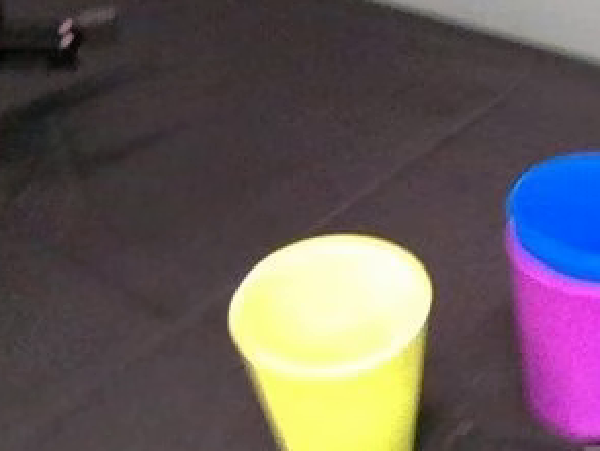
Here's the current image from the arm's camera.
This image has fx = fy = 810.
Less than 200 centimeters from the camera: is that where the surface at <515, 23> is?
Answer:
Yes.
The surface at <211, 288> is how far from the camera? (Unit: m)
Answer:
~0.401 meters.
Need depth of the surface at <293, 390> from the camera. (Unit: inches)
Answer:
~9.6 inches.
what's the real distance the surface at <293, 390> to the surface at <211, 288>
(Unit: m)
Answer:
~0.163 meters.
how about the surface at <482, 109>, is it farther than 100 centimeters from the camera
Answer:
No.
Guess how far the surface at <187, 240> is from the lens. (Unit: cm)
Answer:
~43.5 centimeters.
